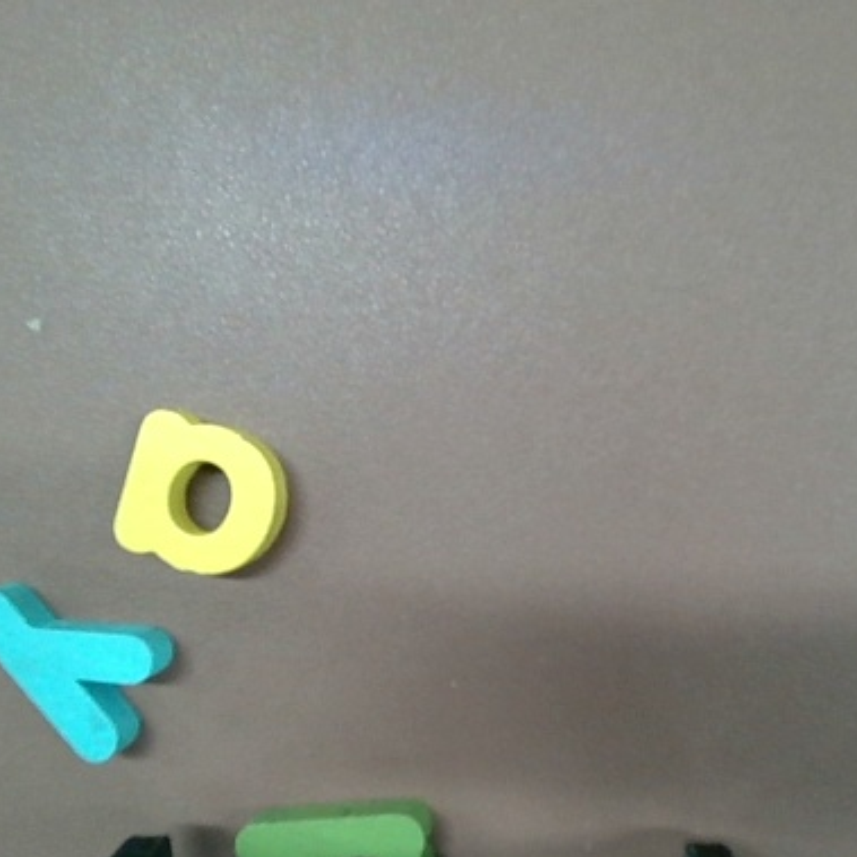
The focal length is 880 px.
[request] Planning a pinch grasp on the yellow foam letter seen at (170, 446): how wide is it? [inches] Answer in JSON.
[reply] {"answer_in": 1.0}
